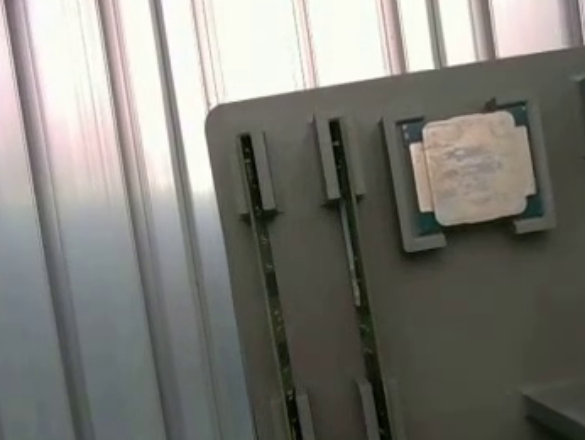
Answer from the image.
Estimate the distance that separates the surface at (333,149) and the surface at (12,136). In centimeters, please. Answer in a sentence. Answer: I'd say 14.0 centimetres.
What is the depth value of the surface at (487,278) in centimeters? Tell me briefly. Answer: Looks like 28.3 centimetres.
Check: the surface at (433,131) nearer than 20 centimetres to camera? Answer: No.
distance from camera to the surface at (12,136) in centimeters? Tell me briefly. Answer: Somewhere near 29.5 centimetres.
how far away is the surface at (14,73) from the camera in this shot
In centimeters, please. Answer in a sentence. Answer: I'd estimate 29.7 centimetres.
